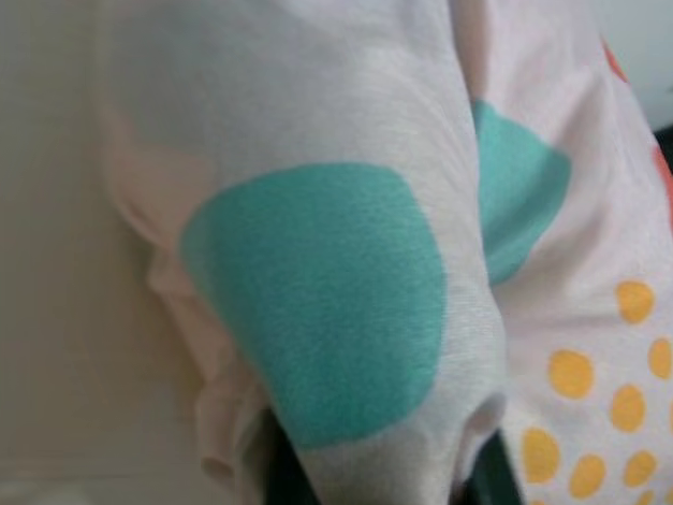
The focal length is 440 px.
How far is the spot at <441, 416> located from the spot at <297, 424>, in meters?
About 0.020 meters.

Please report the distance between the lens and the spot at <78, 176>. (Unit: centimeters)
About 10.8 centimeters.

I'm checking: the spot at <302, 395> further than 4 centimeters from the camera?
Yes.

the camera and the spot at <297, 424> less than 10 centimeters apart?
Yes.

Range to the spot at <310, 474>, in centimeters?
About 6.0 centimeters.

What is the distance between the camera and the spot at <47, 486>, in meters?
About 0.118 meters.

